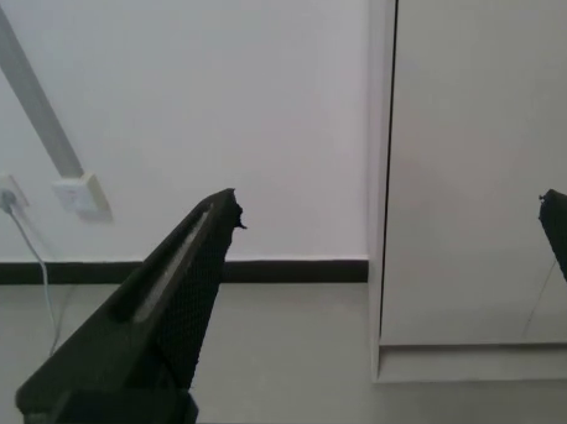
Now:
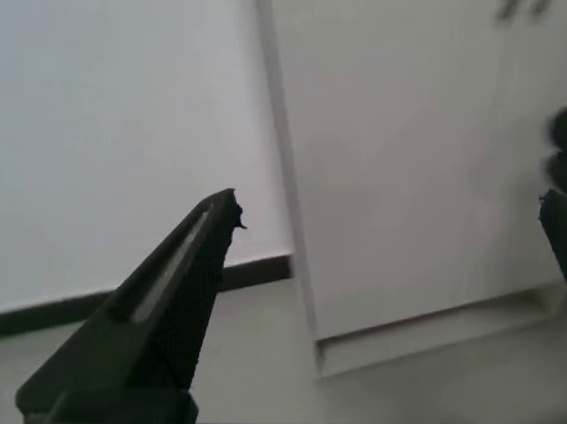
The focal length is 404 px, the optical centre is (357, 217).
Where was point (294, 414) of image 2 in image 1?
[346, 411]
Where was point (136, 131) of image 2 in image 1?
[262, 126]
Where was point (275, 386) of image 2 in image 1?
[333, 380]
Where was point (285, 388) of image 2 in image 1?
[342, 385]
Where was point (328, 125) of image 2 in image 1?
[439, 142]
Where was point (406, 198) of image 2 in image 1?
[497, 223]
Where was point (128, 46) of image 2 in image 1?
[272, 53]
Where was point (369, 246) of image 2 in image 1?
[452, 263]
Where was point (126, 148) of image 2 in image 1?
[250, 139]
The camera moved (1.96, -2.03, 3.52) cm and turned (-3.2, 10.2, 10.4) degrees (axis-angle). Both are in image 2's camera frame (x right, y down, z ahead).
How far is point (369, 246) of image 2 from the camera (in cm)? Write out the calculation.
Same point in image 1: (452, 263)
Lens distortion: small
Corrected for the turn = (452, 263) rotated by (3.2, -10.2, -10.4) degrees = (383, 228)
Shift in y = 228 - 246 = -18 px
Pixels from centre = 228 - 217 = 11 px
Depth = (focal length × move down - pixels from centre × move ahead) / shift = (404 × (-2.03) - 11 × 3.52) / (-18) = (-820.12 - 38.72) / (-18) = -858.84 / (-18) = 47.7 cm
